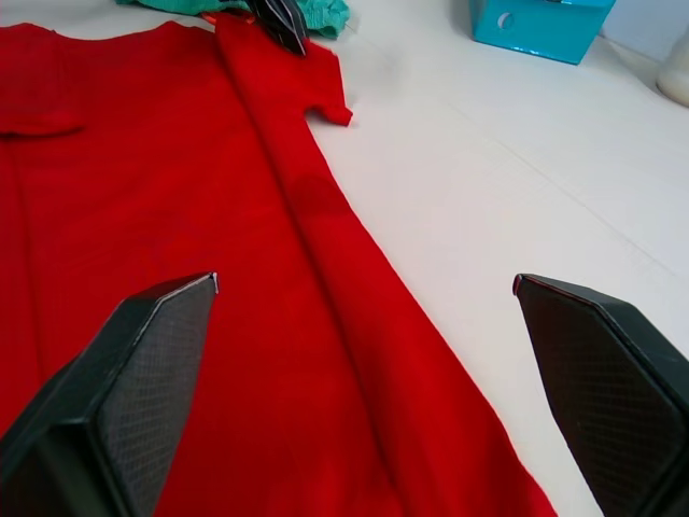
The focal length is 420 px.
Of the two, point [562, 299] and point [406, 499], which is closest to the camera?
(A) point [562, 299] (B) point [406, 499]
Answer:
(A)
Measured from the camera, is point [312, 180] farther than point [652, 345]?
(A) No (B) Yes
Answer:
(B)
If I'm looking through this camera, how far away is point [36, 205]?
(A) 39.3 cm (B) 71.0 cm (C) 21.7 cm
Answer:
(C)
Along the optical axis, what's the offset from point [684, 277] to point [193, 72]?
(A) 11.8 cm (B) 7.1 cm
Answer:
(B)
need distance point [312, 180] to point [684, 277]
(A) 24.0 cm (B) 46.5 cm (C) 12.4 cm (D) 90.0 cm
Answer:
(A)
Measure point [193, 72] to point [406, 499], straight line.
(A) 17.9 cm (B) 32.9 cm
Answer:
(B)
